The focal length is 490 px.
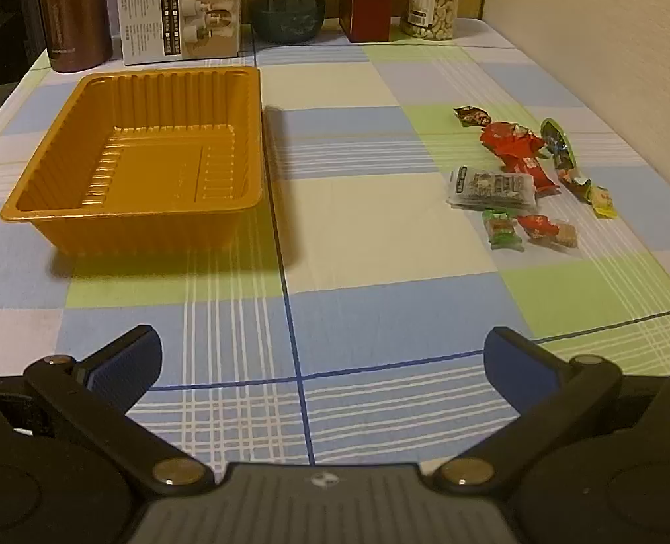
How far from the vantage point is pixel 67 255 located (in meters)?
0.381

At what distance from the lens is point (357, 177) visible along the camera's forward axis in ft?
1.573

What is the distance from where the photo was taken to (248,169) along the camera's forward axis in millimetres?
382

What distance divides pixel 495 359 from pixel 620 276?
0.332 metres

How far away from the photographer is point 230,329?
0.347 meters

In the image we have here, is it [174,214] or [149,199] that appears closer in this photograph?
[174,214]

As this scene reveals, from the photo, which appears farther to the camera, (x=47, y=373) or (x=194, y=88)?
(x=194, y=88)

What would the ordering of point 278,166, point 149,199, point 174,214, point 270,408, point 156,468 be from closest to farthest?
1. point 156,468
2. point 270,408
3. point 174,214
4. point 149,199
5. point 278,166

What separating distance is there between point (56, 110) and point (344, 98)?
391mm

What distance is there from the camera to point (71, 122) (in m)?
0.434

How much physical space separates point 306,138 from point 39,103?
394 millimetres

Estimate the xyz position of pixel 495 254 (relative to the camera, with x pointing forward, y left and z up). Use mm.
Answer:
(409, -138, 13)

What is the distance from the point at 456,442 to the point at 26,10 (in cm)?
101.3

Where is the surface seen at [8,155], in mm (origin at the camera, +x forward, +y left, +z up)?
(484, 390, 128)

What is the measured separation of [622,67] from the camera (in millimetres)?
536

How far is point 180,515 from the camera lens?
0.055 m

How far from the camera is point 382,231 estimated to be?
426mm

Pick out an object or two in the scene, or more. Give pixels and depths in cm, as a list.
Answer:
- green candy (502,231): 41.0 cm
- grey flat packet (492,188): 44.0 cm
- brown canister (71,7): 57.9 cm
- empty orange plastic tray (152,161): 48.7 cm
- red packet (515,145): 49.0 cm
- white box (180,12): 61.9 cm
